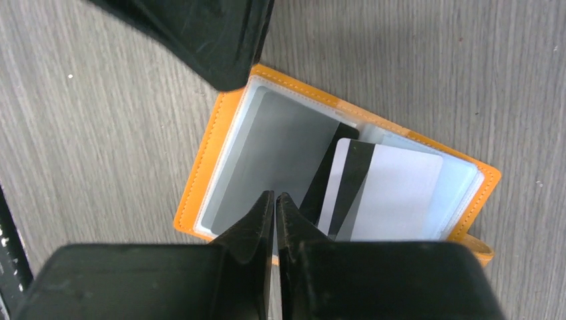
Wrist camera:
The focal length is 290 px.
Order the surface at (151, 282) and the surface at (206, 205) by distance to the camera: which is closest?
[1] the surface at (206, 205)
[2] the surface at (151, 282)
2
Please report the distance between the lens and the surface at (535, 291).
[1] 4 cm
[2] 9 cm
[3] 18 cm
3
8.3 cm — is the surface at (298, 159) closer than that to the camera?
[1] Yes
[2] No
2
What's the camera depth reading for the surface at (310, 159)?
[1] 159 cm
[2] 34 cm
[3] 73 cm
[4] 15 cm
4
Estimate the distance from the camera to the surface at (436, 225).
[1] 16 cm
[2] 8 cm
1
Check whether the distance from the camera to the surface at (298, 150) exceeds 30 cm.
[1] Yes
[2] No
2
